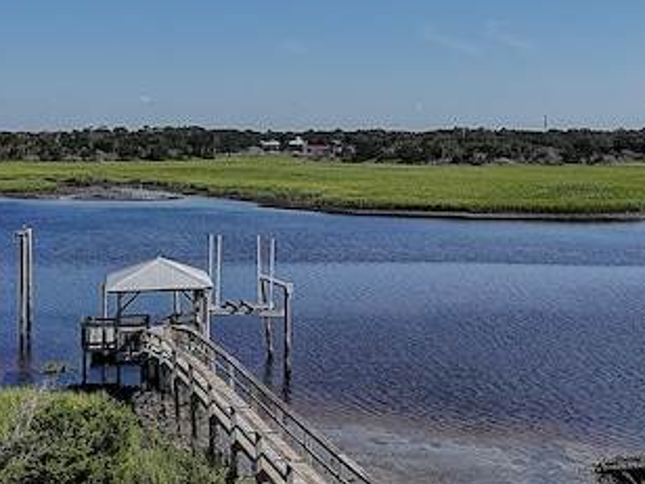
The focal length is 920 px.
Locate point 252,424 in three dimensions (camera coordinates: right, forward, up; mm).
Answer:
(-1325, 17541, -3378)

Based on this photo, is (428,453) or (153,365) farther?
(153,365)

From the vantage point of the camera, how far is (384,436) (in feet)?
70.8

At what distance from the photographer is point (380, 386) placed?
84.9 ft

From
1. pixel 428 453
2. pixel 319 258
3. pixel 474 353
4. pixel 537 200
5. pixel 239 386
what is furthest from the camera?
pixel 537 200

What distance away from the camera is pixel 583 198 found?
260ft

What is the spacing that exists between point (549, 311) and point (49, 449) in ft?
87.0

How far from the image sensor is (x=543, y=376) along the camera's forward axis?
27.0m

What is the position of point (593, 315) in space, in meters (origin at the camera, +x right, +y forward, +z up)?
(10.35, 35.91, -2.74)

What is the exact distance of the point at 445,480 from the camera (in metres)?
18.8

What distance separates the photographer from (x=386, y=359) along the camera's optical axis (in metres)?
28.9

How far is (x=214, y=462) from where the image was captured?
18856 mm

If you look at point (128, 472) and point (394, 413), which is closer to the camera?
point (128, 472)

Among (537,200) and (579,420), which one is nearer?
(579,420)

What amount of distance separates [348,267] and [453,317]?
12.4 metres

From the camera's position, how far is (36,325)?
33.3 metres

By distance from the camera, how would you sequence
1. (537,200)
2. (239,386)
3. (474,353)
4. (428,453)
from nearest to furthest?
(428,453)
(239,386)
(474,353)
(537,200)

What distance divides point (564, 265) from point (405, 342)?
819 inches

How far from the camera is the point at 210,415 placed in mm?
18998

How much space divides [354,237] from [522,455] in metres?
38.3

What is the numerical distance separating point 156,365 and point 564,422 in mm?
11235

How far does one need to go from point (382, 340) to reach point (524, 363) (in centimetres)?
504

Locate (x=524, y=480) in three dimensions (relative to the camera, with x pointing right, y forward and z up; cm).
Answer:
(399, 1888, -468)
